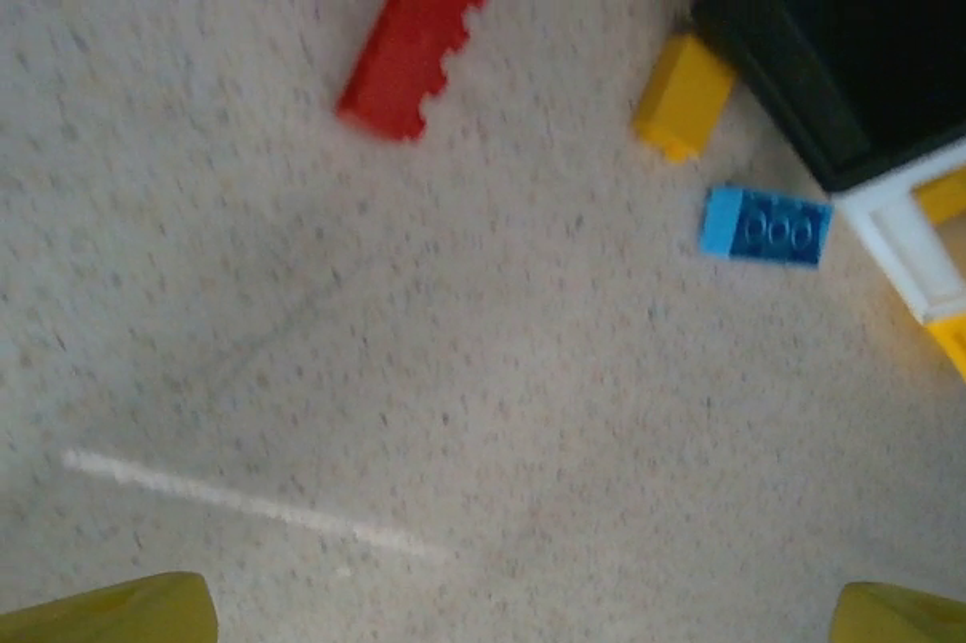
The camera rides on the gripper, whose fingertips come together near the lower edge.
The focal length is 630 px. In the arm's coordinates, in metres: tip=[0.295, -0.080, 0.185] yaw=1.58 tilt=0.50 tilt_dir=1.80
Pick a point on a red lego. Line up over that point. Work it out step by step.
Red lego: at (400, 71)
Where the gripper would land: (308, 328)
Offset right in the picture: about 0.033 m
Offset up in the picture: about 0.088 m
Picture right, in the arm's axes = (cos(yaw), sin(yaw)) = (cos(1.58), sin(1.58)) = (-0.009, 1.000)
Picture up, in the arm's axes = (-sin(yaw), cos(yaw)) = (-1.000, -0.009)
Move = offset right * picture right + offset up * picture up = 0.033 * (-0.009, 1.000) + 0.088 * (-1.000, -0.009) = (-0.088, 0.032) m
Target = tip + move = (0.295, -0.080) + (-0.088, 0.032) = (0.207, -0.048) m
Distance to move = sqrt((-0.088)^2 + 0.032^2) = 0.094 m
Lined up already (within 0.02 m)? 0.094 >= 0.02, so no
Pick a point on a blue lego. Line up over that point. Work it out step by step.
Blue lego: at (755, 224)
Where the gripper would land: (308, 328)
Offset right in the picture: about 0.204 m
Offset up in the picture: about 0.029 m
Picture right, in the arm's axes = (cos(yaw), sin(yaw)) = (cos(1.58), sin(1.58)) = (-0.009, 1.000)
Picture up, in the arm's axes = (-sin(yaw), cos(yaw)) = (-1.000, -0.009)
Move = offset right * picture right + offset up * picture up = 0.204 * (-0.009, 1.000) + 0.029 * (-1.000, -0.009) = (-0.031, 0.204) m
Target = tip + move = (0.295, -0.080) + (-0.031, 0.204) = (0.264, 0.124) m
Distance to move = sqrt((-0.031)^2 + 0.204^2) = 0.206 m
Lined up already (within 0.02 m)? 0.206 >= 0.02, so no
